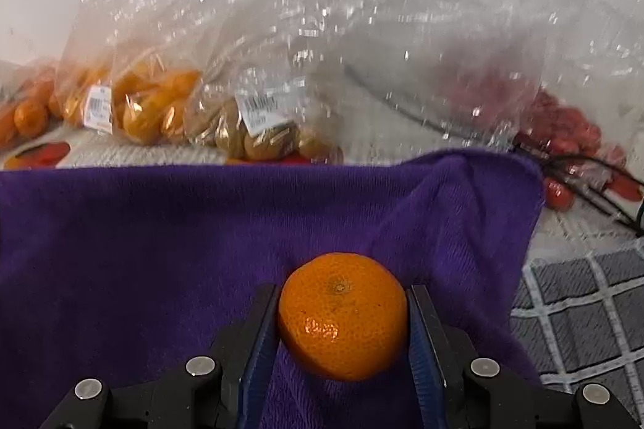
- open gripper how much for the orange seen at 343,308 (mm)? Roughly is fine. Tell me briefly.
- It measures about 36 millimeters.
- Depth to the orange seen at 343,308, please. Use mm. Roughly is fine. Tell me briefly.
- It's 100 millimeters away.
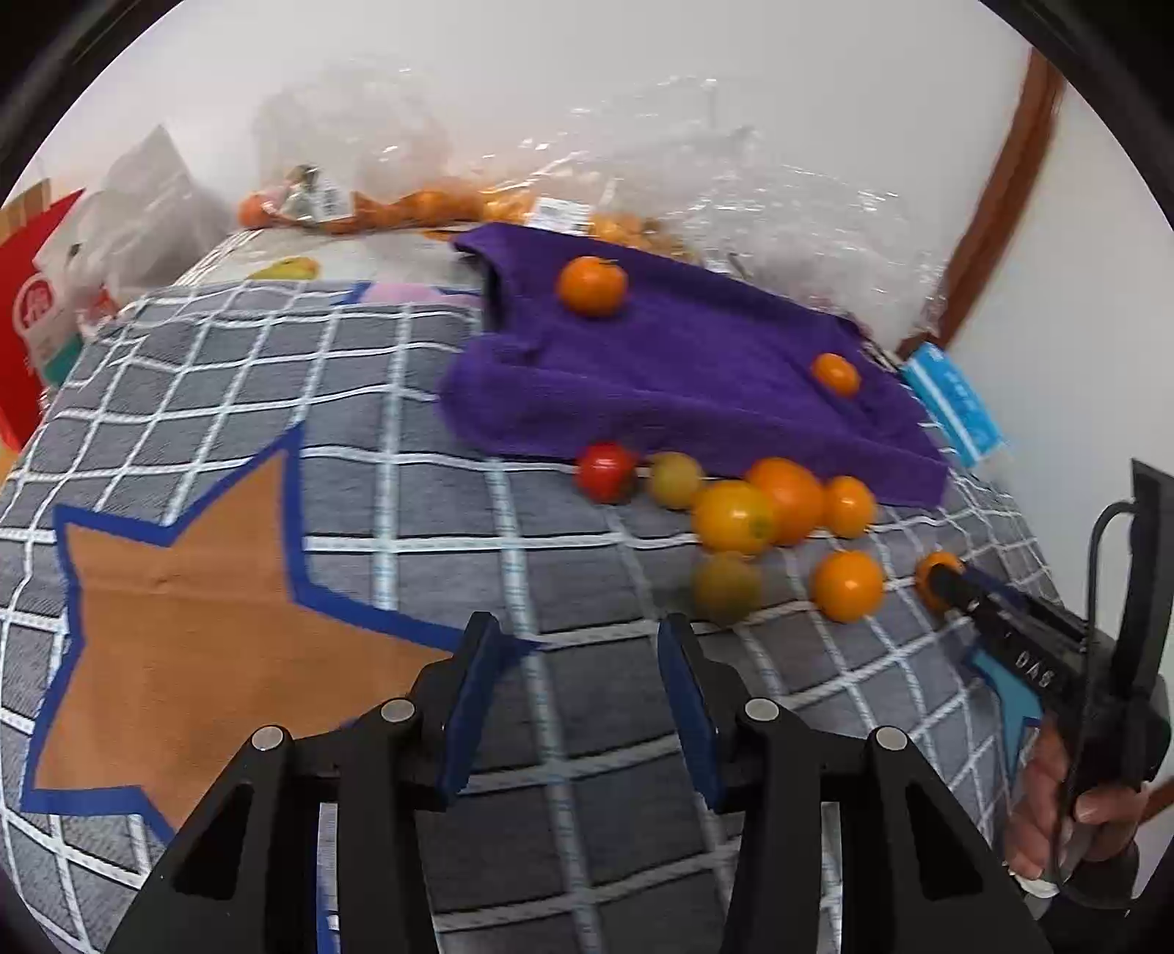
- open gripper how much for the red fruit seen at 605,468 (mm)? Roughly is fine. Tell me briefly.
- It measures about 23 millimeters.
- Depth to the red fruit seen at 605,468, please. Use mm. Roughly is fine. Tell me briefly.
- It's 168 millimeters away.
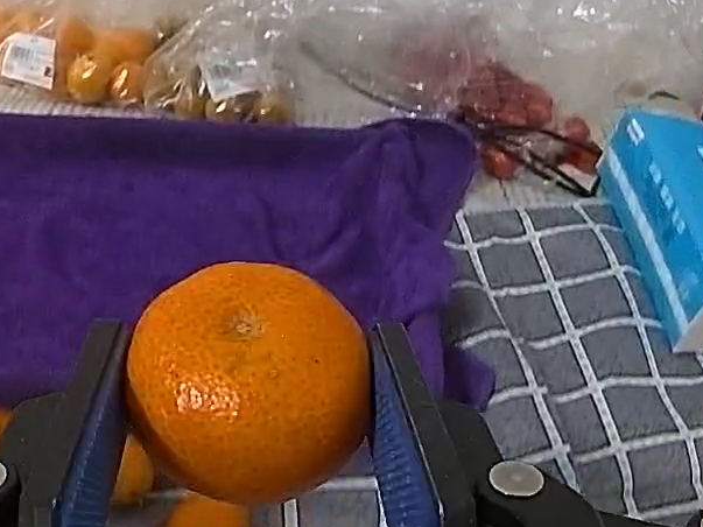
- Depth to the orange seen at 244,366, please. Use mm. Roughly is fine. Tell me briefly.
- It's 99 millimeters away.
